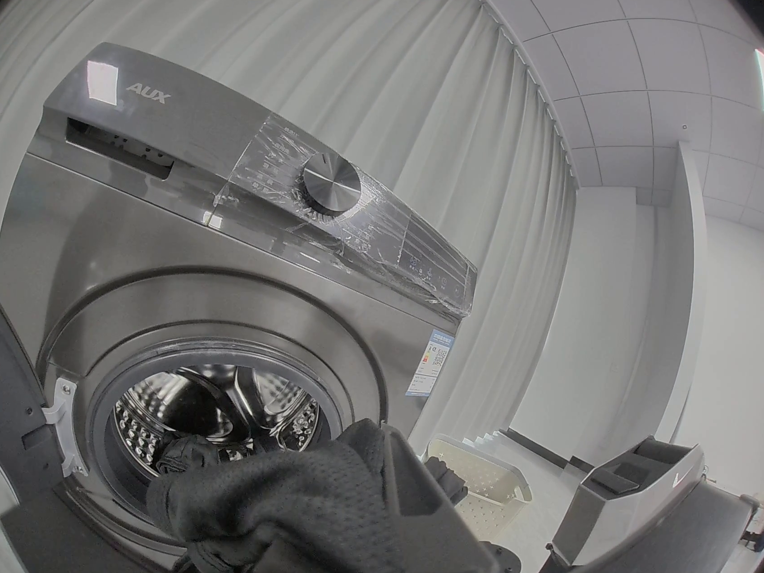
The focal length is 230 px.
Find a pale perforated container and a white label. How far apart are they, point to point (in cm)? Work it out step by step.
Pale perforated container: pixel (498, 488), depth ≈ 68.4 cm
White label: pixel (438, 348), depth ≈ 36.2 cm
Gap in the image plane ≈ 74.7 cm
Depth gap = 68.4 - 36.2 = 32.2 cm
Distance = √(gap in the image plane² + depth gap²) = √(74.7² + 32.2²) = 81.3 cm
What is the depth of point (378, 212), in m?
0.25
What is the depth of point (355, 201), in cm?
21.3
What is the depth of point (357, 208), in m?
0.23
